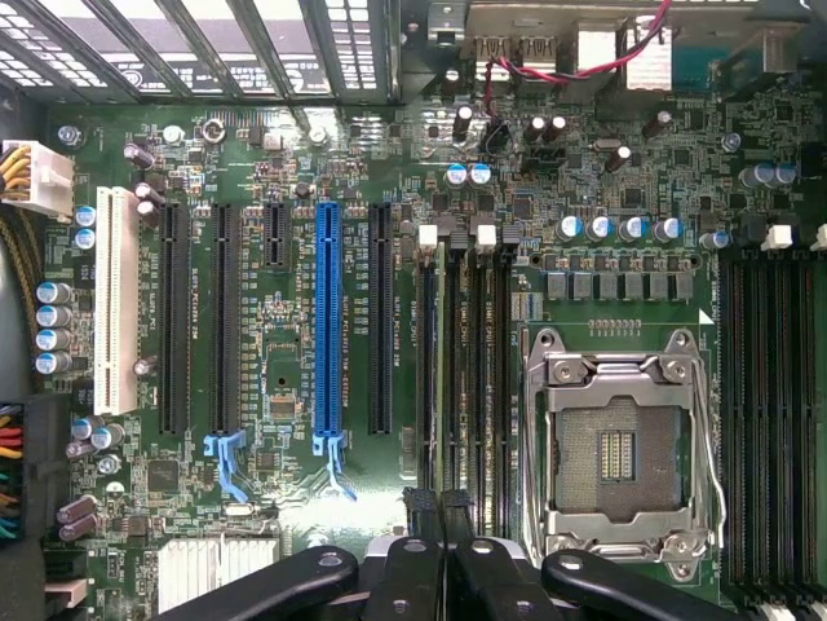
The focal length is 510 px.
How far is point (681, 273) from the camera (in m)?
0.207
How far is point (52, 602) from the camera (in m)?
0.192
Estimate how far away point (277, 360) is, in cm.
20.7
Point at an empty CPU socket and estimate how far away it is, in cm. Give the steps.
Position in the image: (619, 446)
Edge pixels: (613, 351), (631, 554)
Span in the image = sqrt((631 - 613)**2 + (554 - 351)**2) = 204 px
Real span ~ 8.2 cm
Distance from the camera = focal length * real span / span in the image = 510 * 8.2 / 204 = 20.5 cm
